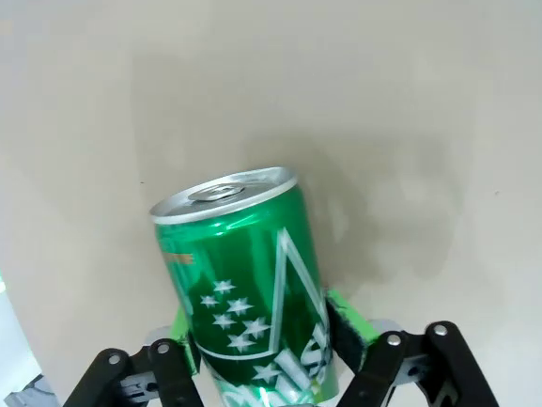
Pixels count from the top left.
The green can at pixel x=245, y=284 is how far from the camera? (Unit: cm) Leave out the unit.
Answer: 9.2
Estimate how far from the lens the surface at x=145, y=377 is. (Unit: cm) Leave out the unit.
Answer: 9.3
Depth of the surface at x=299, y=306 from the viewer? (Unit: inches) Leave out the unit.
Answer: 3.9
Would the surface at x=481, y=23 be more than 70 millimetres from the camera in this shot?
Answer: yes
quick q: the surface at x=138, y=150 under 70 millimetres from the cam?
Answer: no
